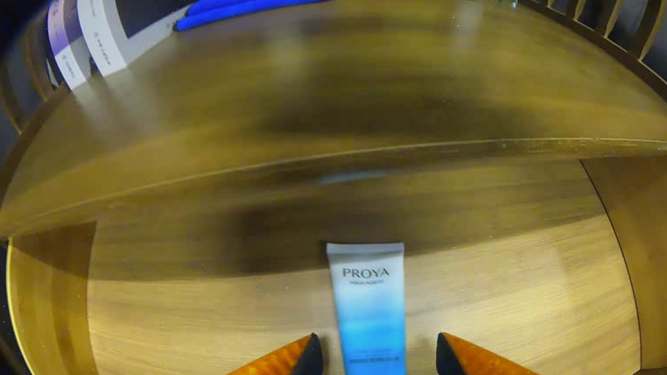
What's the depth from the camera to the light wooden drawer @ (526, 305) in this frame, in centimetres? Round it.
15 cm
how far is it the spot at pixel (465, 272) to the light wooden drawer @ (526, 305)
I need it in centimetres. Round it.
6 cm
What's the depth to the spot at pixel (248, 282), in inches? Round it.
7 in
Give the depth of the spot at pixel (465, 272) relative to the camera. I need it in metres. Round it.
0.17 m
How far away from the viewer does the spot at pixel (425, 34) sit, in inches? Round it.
5 in
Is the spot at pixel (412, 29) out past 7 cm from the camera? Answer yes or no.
yes
